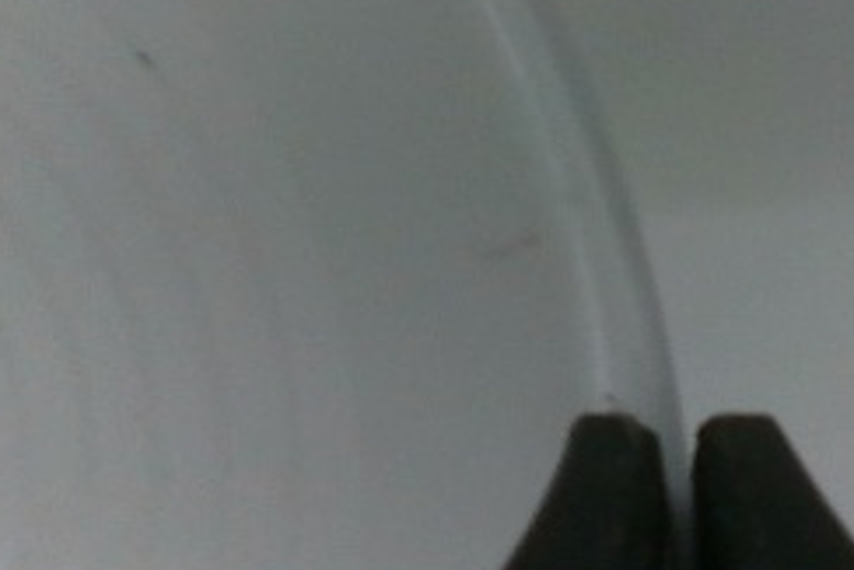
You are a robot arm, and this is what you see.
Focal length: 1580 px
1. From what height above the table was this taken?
25.0 cm
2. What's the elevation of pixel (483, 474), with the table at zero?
12.5 cm
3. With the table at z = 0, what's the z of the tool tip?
13.3 cm
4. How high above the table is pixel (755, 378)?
0.0 cm
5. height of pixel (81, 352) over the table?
13.4 cm
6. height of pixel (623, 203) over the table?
0.0 cm
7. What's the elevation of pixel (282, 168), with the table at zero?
13.4 cm
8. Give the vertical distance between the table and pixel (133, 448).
13.1 cm
